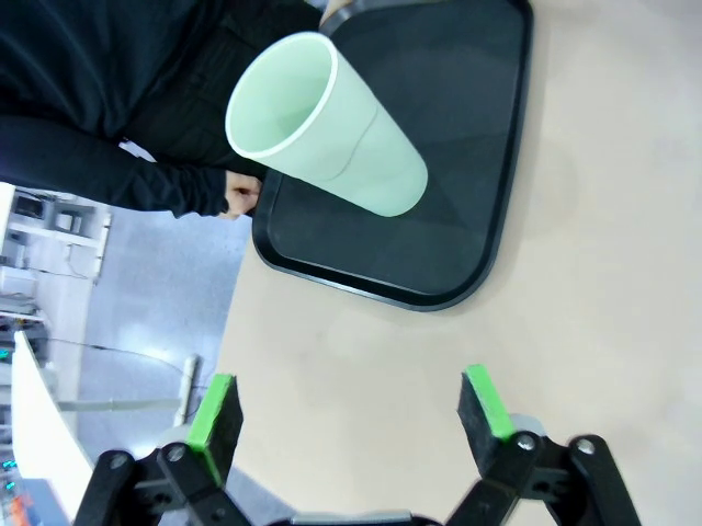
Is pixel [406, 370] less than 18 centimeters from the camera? no
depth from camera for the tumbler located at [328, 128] roughly 21.3 centimeters
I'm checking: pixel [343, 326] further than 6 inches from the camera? yes
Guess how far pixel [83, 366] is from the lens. roughly 251.4 centimeters
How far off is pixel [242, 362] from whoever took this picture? roughly 41.3 centimeters
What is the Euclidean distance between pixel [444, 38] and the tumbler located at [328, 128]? roughly 22.8 centimeters
